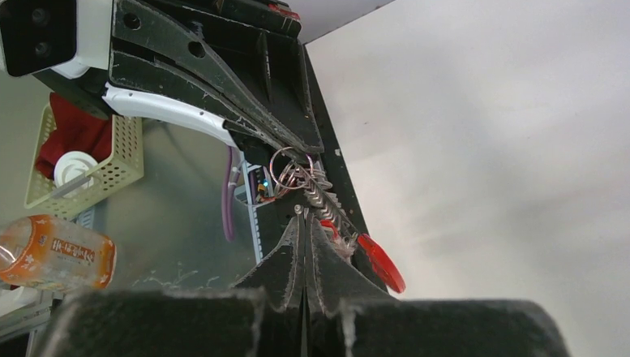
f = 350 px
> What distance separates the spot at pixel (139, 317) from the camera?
Somewhere near 3.1 cm.
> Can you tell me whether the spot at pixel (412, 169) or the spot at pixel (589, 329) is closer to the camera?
The spot at pixel (589, 329), it seems.
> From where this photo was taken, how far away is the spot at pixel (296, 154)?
It's 18.2 cm away.
